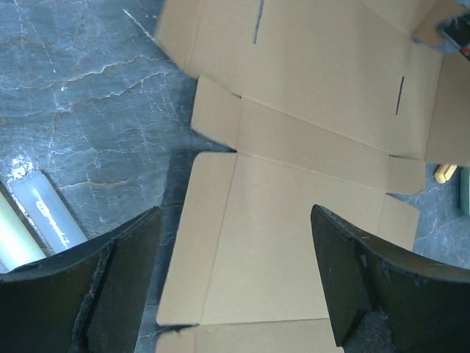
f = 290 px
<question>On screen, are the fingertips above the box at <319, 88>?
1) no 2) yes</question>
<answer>1</answer>
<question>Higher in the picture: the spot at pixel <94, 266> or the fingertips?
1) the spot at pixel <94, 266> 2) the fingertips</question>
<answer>2</answer>
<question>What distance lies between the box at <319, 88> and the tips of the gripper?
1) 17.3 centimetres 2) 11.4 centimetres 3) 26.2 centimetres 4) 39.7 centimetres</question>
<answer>3</answer>
